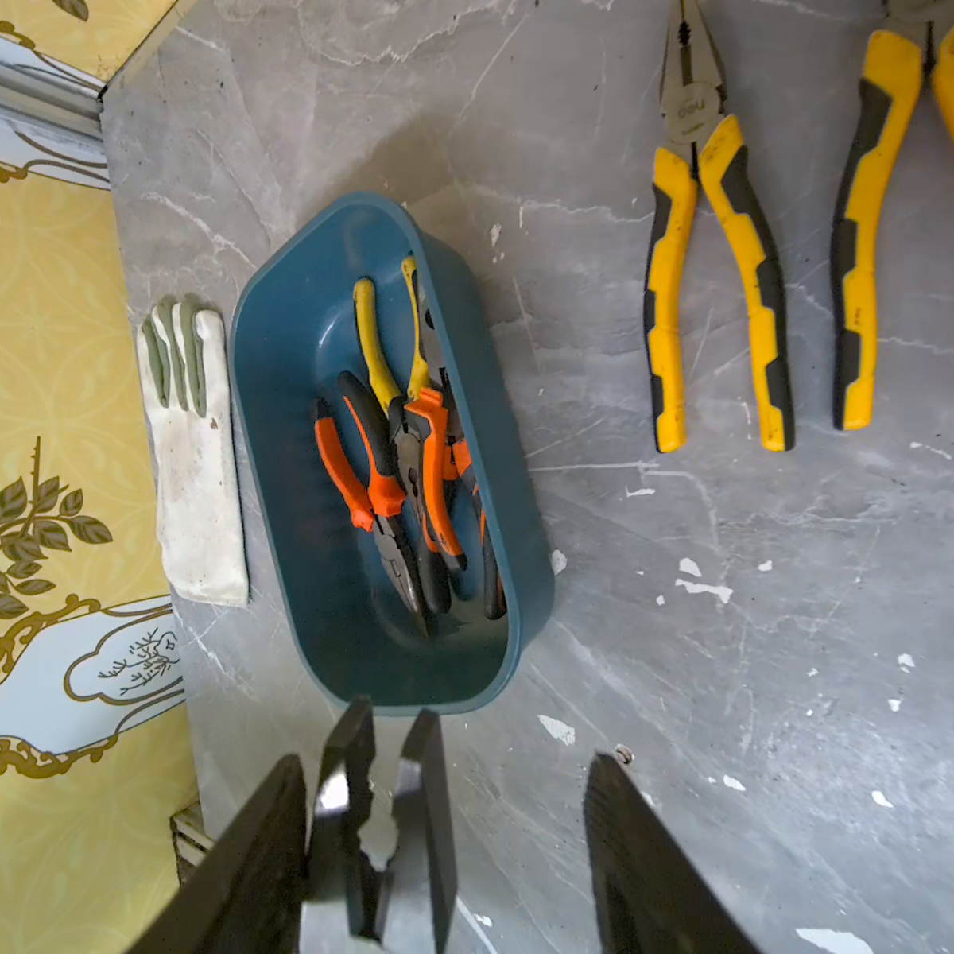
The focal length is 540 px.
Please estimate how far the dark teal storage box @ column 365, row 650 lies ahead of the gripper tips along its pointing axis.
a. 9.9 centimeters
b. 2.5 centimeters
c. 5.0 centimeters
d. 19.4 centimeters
d.

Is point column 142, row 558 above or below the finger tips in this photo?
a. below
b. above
b.

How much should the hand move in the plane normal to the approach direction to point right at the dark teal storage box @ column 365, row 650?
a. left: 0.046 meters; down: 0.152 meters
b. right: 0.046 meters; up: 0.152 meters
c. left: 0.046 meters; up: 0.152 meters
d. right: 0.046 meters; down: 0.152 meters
a.

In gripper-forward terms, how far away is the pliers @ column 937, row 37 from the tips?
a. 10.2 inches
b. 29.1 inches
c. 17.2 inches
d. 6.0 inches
d.

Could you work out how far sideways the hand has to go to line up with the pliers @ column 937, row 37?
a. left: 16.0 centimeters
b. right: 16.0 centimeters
b.

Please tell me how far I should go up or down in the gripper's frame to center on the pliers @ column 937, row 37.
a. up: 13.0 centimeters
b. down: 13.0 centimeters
a.

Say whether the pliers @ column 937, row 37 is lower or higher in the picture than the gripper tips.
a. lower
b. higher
b.

